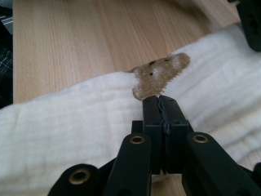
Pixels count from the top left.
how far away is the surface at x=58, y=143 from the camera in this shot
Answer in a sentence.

The depth at the surface at x=58, y=143 is 10 cm.

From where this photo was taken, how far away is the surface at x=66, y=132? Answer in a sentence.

The depth of the surface at x=66, y=132 is 10 cm.

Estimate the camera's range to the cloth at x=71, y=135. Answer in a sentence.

The distance between the lens and the cloth at x=71, y=135 is 10 cm.

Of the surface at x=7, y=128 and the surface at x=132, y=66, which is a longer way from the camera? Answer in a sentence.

Of the surface at x=7, y=128 and the surface at x=132, y=66, the more distant from the viewpoint is the surface at x=132, y=66.

